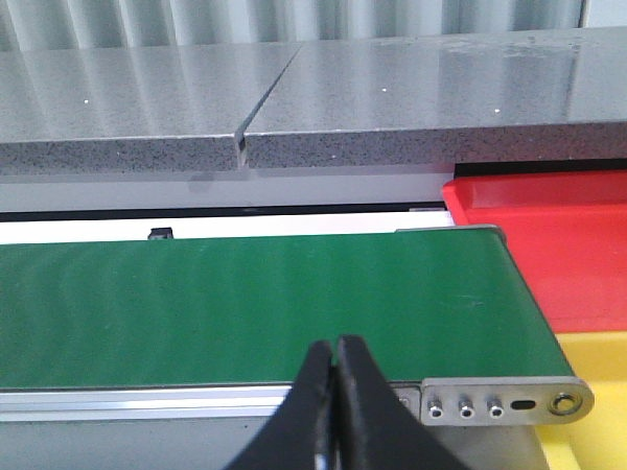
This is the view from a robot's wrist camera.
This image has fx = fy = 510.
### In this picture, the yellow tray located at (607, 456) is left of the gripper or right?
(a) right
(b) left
a

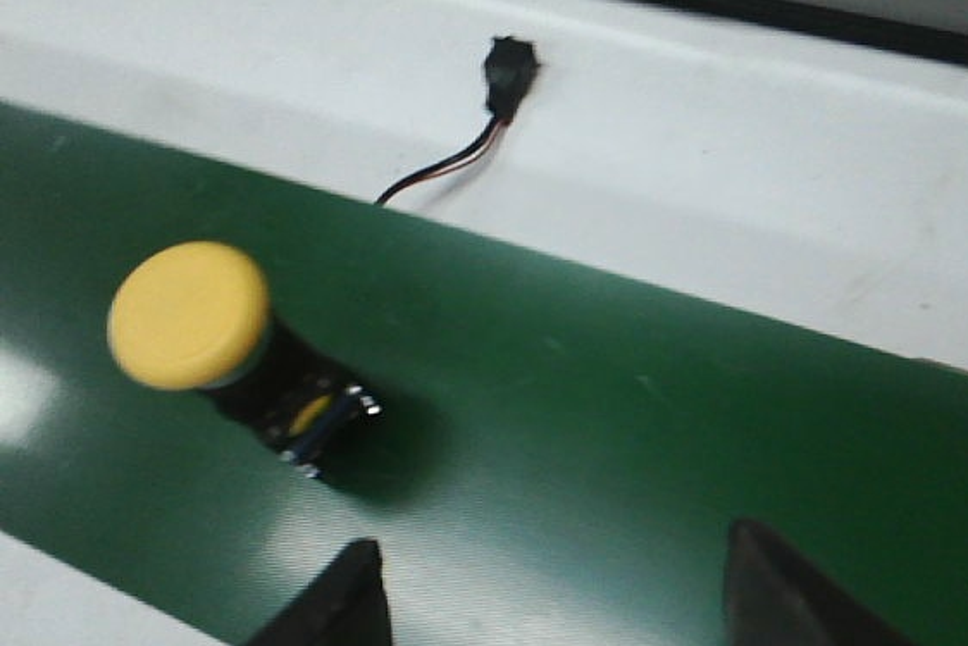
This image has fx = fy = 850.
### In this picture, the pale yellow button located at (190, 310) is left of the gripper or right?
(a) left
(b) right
a

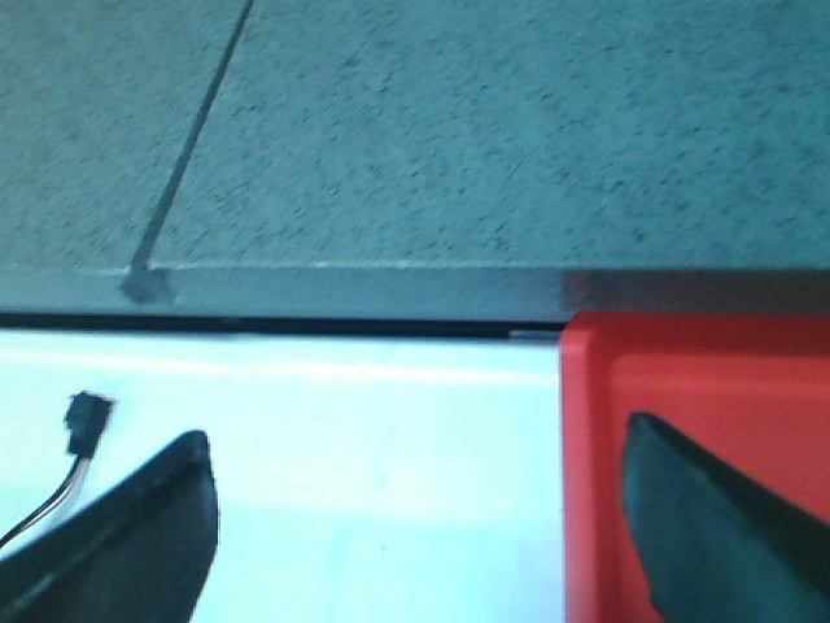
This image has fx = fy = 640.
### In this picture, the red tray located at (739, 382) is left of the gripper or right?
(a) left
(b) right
b

